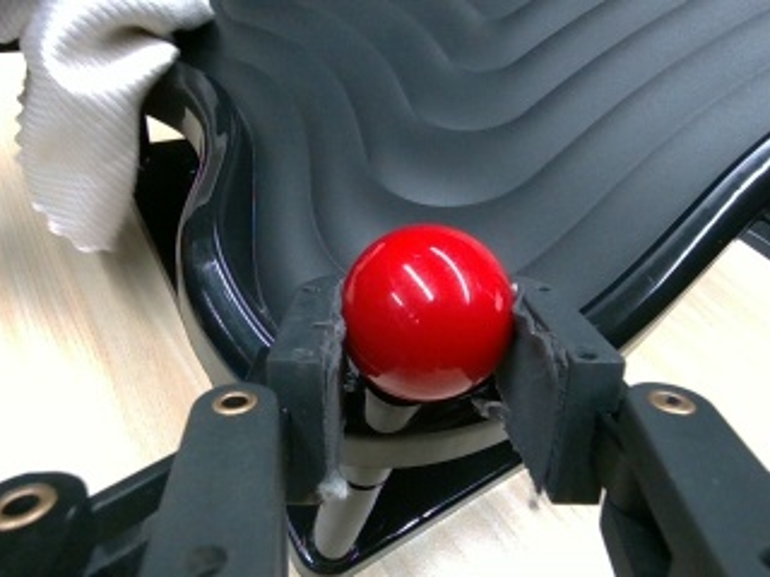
Comparing the red ball @ (x=427, y=284) with the cloth @ (x=99, y=54), the nearer to the camera is the red ball.
A grasp on the red ball @ (x=427, y=284) requires a jaw opening of about 2.7 centimeters.
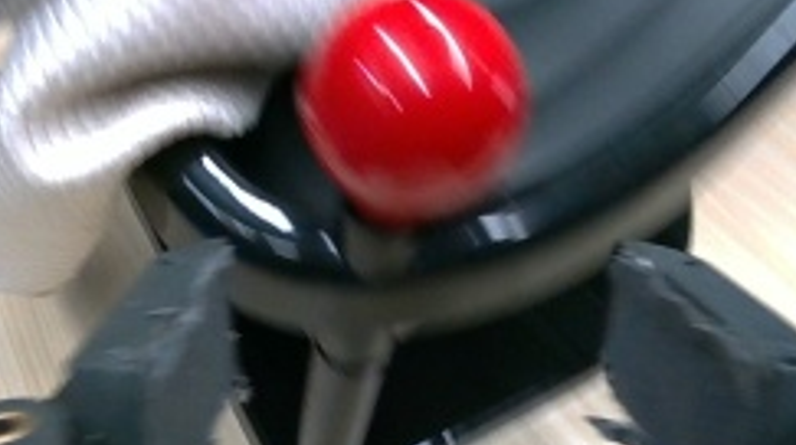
Comparing the cloth @ (x=165, y=17) with the red ball @ (x=411, y=80), the nearer to the camera is the red ball.
